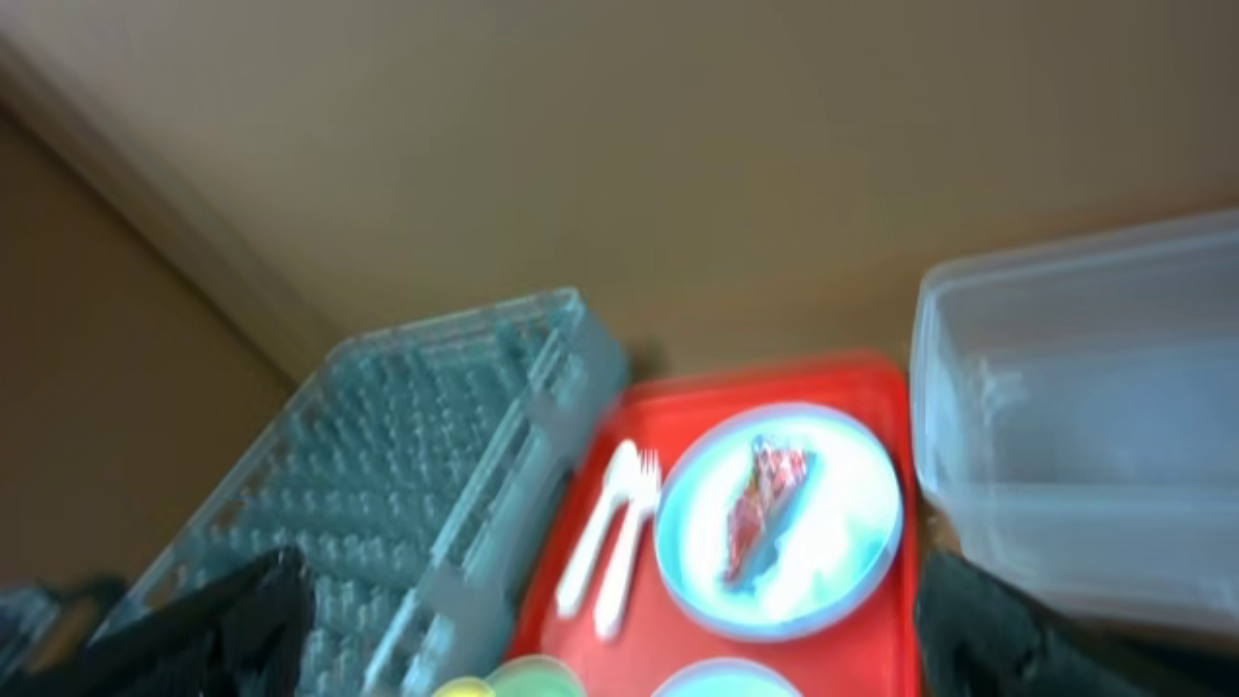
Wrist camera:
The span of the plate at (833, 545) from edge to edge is 18.0 centimeters.
